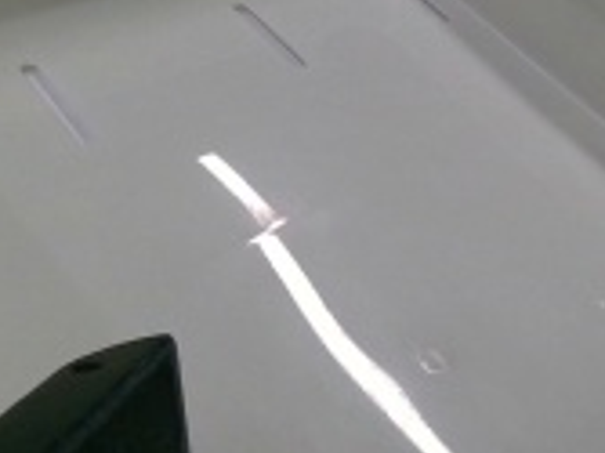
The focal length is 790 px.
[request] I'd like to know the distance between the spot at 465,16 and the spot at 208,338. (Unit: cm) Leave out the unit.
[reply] 14.7
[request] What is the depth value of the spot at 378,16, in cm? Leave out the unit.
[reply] 26.0
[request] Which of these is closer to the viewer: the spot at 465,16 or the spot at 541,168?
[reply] spot at 541,168
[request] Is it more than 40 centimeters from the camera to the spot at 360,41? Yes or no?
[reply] No
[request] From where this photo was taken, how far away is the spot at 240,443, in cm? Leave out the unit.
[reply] 16.2
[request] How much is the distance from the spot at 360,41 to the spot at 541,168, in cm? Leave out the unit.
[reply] 7.1
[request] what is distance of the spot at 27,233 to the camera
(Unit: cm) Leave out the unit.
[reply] 19.5
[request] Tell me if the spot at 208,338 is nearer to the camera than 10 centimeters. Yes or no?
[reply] No
